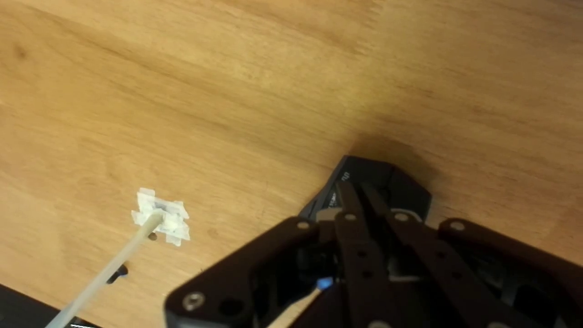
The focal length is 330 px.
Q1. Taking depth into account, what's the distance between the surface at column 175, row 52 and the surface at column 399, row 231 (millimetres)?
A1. 154 mm.

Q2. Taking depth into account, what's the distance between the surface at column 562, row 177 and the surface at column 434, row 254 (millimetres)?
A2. 119 mm.

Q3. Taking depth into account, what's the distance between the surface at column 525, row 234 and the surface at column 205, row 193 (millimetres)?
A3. 194 mm.

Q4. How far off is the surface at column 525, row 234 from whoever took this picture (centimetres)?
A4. 18.5 cm.

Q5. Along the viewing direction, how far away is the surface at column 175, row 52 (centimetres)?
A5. 19.0 cm.

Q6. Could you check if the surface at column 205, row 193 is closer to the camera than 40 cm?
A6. Yes.

